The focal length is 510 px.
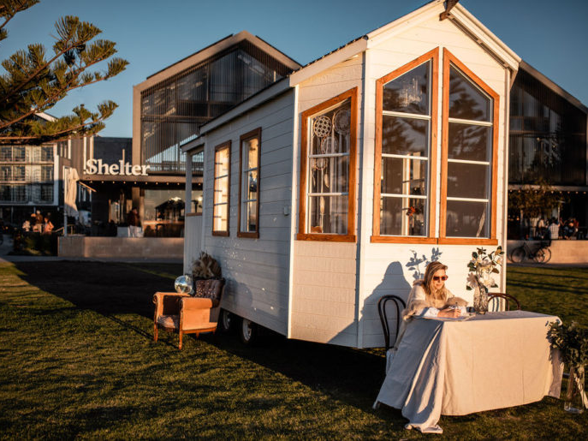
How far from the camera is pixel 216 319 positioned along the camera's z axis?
24.9 feet

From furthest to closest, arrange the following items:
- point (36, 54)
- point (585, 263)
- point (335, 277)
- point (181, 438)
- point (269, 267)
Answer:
point (585, 263) > point (36, 54) > point (269, 267) > point (335, 277) > point (181, 438)

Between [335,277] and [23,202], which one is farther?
[23,202]

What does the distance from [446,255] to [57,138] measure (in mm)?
7552

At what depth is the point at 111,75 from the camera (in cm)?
876

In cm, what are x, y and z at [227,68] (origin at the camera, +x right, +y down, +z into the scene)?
(-317, -720, 2429)

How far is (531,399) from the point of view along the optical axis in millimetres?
4818

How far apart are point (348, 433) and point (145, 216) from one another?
74.6 ft

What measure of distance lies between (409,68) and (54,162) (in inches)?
2464

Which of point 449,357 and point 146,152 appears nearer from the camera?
point 449,357

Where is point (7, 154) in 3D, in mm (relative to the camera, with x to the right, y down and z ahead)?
(-34624, -7963, 61662)

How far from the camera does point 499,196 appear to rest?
249 inches

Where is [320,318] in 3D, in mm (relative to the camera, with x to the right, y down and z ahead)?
(299, 1100, 5770)

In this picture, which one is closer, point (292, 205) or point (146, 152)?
point (292, 205)

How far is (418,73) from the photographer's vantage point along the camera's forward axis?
5.88 meters

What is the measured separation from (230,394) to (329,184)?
2.60 metres

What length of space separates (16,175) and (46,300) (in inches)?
2285

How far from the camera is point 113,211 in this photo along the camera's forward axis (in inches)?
1069

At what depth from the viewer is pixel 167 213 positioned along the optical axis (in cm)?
2506

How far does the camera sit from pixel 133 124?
23.6 meters

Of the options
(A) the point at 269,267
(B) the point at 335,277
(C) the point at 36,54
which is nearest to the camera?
(B) the point at 335,277

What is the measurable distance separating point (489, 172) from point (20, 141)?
841 cm

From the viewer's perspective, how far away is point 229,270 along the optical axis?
27.2 ft
